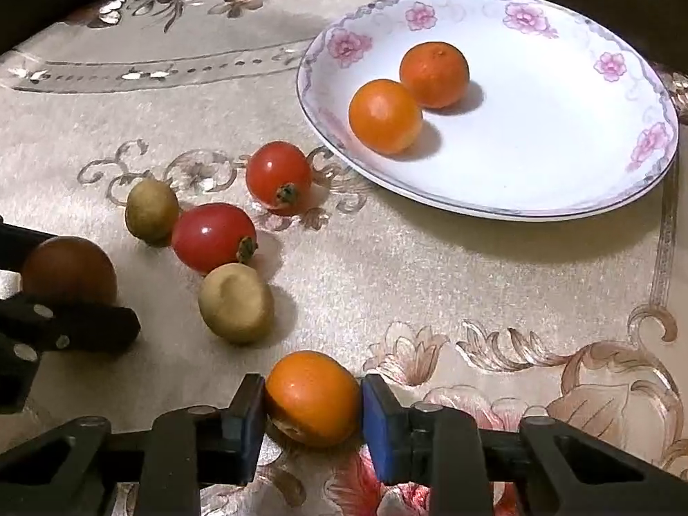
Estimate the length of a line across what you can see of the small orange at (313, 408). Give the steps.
Physical size ≈ 2.6 cm
Edge pixels: (313, 351), (313, 446)
Size in the image = 446 - 351 = 95 px
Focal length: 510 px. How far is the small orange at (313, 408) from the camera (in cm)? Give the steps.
Distance from the camera = focal length · physical size / size in the image = 510 · 2.6 / 95 = 14.0 cm
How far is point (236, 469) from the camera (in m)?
0.10
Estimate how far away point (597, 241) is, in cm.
19.3
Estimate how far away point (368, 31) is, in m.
0.26
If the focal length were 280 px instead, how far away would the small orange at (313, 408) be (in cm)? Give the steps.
Distance from the camera = focal length · physical size / size in the image = 280 · 2.6 / 95 = 7.7 cm
